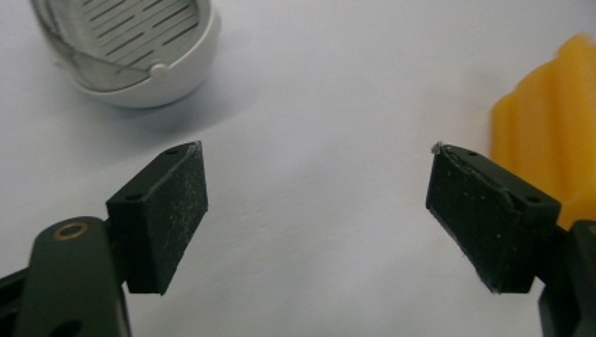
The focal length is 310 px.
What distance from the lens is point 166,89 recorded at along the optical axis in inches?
6.52

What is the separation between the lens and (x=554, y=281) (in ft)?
0.225

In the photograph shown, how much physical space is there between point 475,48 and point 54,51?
311mm

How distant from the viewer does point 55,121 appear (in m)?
0.179

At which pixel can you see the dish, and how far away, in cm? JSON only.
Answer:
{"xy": [134, 54], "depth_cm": 17.6}

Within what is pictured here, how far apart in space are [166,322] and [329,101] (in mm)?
163

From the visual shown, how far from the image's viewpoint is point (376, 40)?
25.6cm

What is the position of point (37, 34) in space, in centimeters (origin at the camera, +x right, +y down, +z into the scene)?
(-17.9, -9.2, 20.8)

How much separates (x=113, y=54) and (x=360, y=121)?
159 mm

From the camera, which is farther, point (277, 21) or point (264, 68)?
point (277, 21)

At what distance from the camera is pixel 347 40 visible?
250mm

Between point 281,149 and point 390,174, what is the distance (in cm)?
7.1

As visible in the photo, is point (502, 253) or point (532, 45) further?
point (532, 45)

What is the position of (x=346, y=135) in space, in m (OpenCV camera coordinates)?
(0.032, -0.022, 0.204)

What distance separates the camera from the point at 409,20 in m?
0.275

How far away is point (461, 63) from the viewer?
10.11 inches

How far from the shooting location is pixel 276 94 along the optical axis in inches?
8.35

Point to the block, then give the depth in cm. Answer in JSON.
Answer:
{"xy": [544, 132], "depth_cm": 17.0}

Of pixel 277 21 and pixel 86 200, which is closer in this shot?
pixel 86 200
